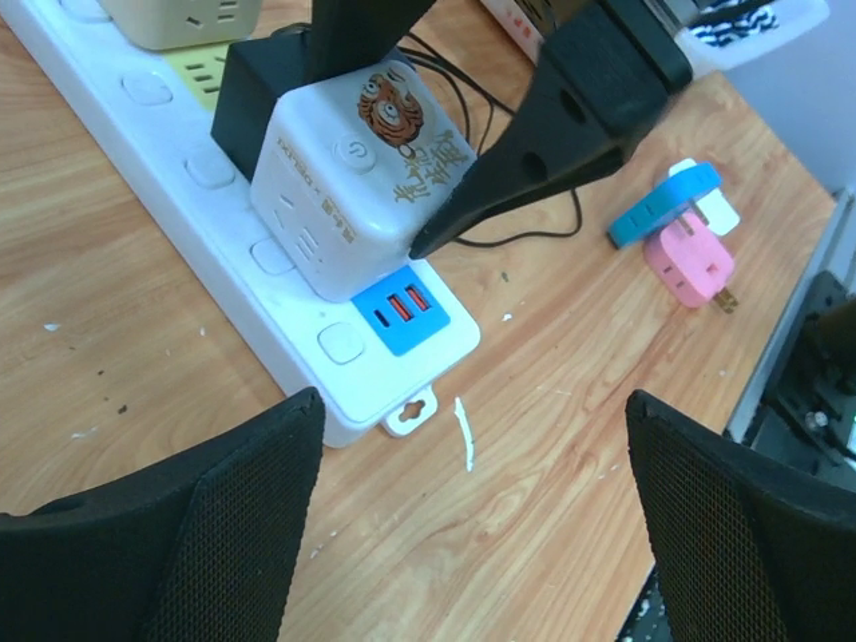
**Suppose a camera move to centre the plug at (690, 260) is too large. Which side of centre will the plug at (690, 260) end up on, right or left?**
left

**For an observer opposite the camera and looking at it, does the plug at (690, 260) appear to the right of the power strip at (320, 348)?**
no

**If the power strip at (320, 348) and the plug at (690, 260) were towed in a line straight toward the camera, would the power strip at (320, 348) be in front?**
yes

